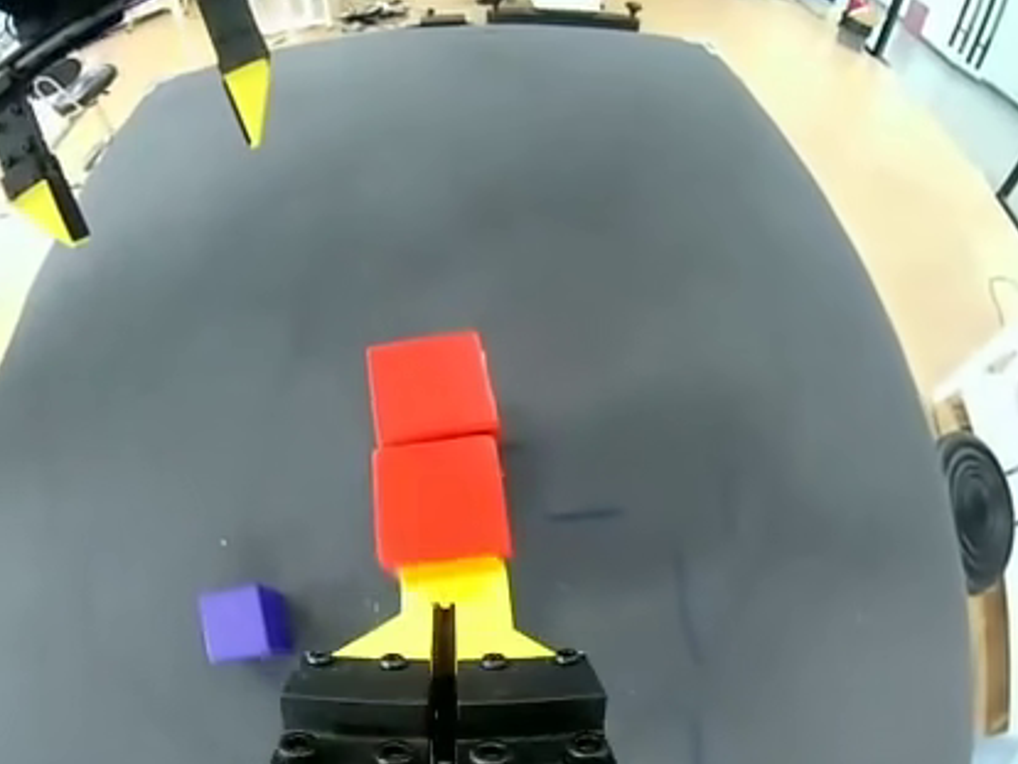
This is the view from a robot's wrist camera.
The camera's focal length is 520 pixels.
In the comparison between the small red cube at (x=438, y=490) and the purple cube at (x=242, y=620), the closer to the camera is the small red cube.
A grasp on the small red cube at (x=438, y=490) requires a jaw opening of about 1 inch.
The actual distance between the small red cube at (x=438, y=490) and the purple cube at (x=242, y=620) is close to 5 inches.
